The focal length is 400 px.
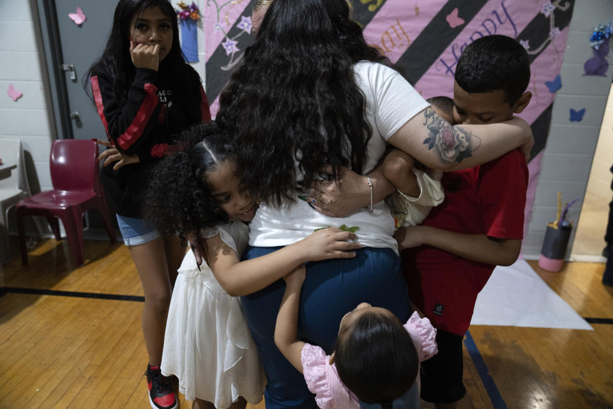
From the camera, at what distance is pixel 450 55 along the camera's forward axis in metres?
3.05

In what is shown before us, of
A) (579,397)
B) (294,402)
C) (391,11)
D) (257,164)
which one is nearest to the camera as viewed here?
(257,164)

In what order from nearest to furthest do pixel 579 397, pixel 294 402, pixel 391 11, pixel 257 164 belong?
pixel 257 164, pixel 294 402, pixel 579 397, pixel 391 11

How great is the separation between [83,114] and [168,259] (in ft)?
7.03

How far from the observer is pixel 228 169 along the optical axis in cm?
104

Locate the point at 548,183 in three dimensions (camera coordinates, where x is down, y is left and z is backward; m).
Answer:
(-0.17, -1.97, -3.25)

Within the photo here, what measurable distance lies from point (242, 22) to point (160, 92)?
169 centimetres

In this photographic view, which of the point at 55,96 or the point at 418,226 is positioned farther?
the point at 55,96

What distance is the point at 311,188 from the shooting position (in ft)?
3.15

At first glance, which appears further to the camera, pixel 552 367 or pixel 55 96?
pixel 55 96

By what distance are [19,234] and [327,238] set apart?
296cm

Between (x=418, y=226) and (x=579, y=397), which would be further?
(x=579, y=397)

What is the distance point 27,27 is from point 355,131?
3326mm

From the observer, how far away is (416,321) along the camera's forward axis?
1029 mm

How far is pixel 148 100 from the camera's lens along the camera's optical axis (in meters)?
1.46

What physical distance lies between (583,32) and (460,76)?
105 inches

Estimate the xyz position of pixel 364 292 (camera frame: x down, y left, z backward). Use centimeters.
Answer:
(21, -14, -96)

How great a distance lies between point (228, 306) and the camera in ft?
4.21

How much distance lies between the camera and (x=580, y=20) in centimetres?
291

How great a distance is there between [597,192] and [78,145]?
595 centimetres

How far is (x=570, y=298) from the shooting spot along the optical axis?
283 cm

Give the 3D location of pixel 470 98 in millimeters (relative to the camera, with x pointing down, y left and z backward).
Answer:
(-278, -429, -1048)

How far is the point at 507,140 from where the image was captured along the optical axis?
99 cm
